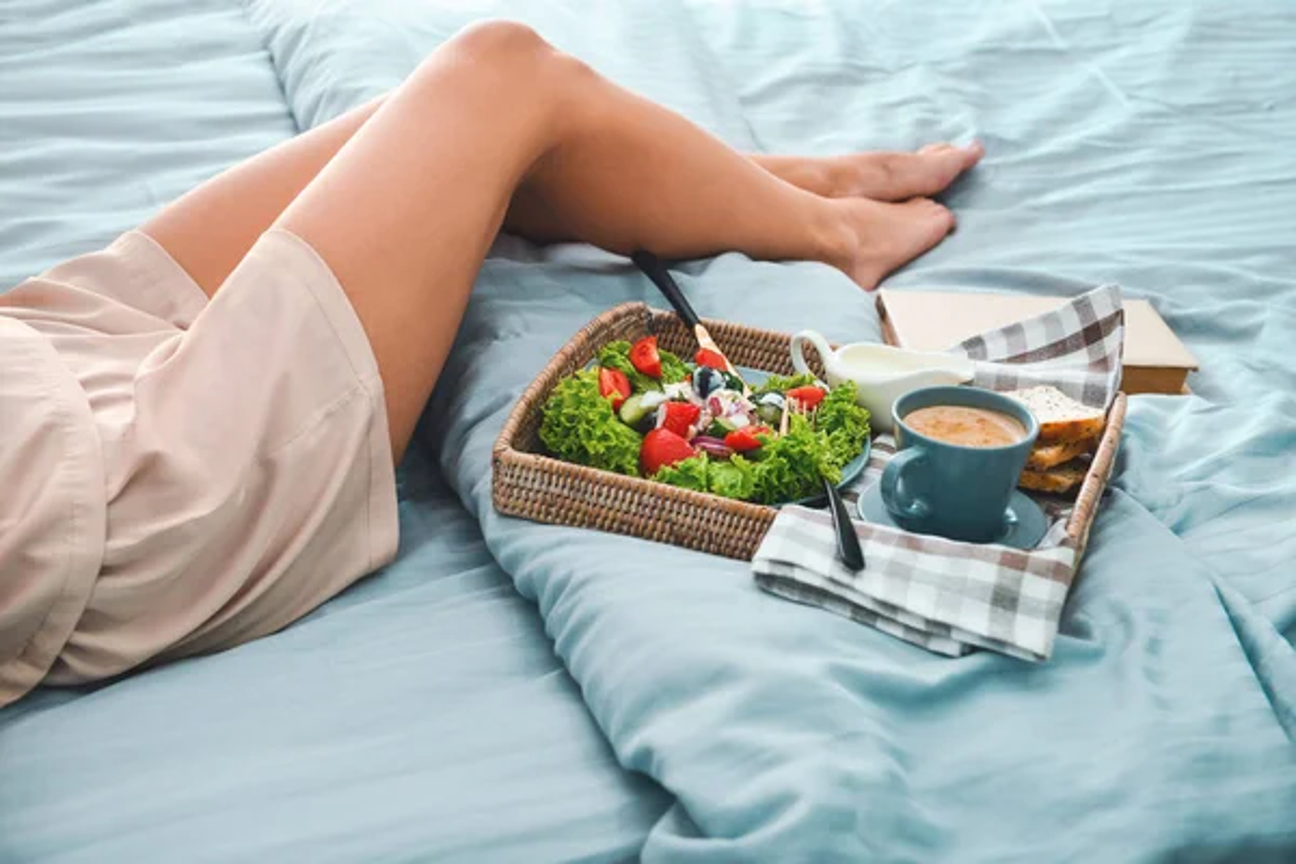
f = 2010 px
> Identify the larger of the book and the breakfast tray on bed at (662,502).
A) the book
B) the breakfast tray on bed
B)
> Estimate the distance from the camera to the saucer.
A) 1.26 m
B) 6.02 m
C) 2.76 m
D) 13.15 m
A)
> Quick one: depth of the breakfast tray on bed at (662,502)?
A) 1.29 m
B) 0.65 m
A)
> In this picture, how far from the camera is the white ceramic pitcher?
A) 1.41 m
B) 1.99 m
A)
